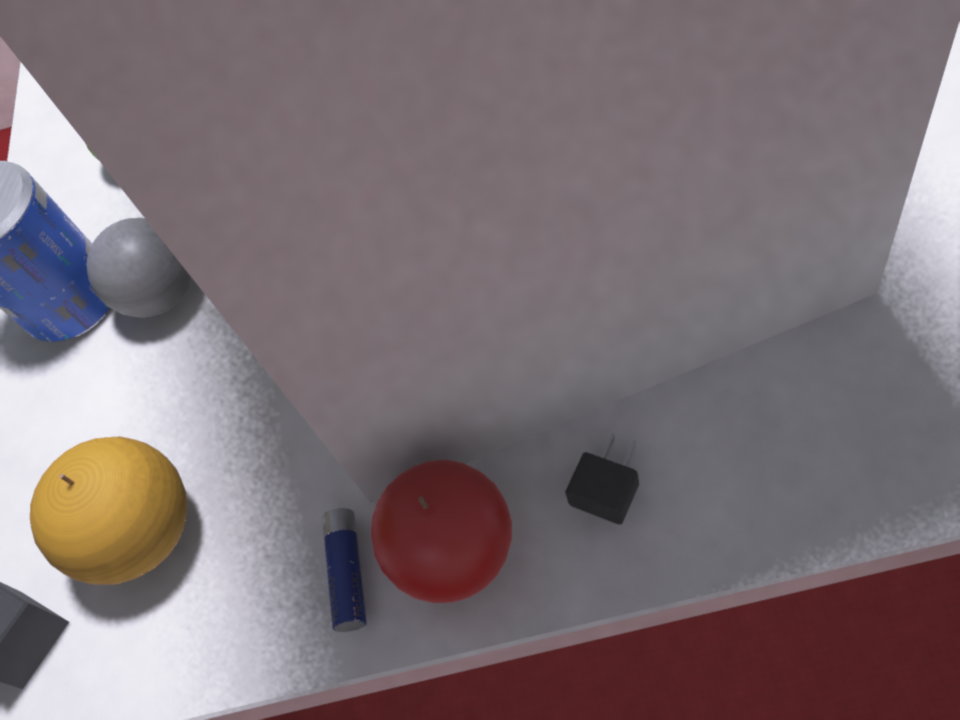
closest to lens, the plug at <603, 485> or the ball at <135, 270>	the plug
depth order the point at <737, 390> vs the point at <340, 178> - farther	the point at <737, 390>
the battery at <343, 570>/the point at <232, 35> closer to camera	the point at <232, 35>
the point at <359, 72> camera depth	29.7 cm
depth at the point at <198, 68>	27.6 cm
